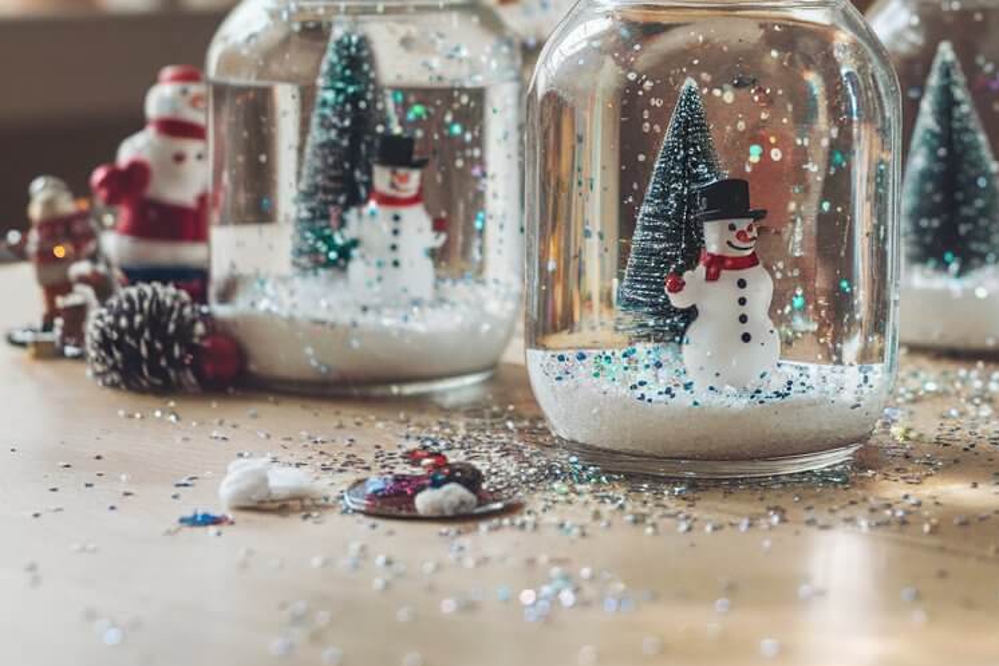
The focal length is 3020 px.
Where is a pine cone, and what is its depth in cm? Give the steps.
Position in the image: (146, 341)
Opposite edges: (87, 358), (204, 323)
Size in pixels = √((204 − 87)² + (358 − 323)²) = 122 px
Real size ≈ 3.5 cm
Depth = focal length × real size ÷ size in pixels = 3020 × 3.5 ÷ 122 = 86.6 cm
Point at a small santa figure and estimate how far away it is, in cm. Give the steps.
Position in the image: (162, 188)
Opposite edges: (154, 279), (176, 64)
Size in pixels = √((176 − 154)² + (279 − 64)²) = 216 px
Real size ≈ 6.7 cm
Depth = focal length × real size ÷ size in pixels = 3020 × 6.7 ÷ 216 = 93.7 cm
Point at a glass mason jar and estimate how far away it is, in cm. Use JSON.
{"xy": [710, 196], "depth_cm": 78.0}
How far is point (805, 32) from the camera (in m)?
0.807
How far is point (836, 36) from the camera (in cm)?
81.0
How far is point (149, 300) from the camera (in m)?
0.880
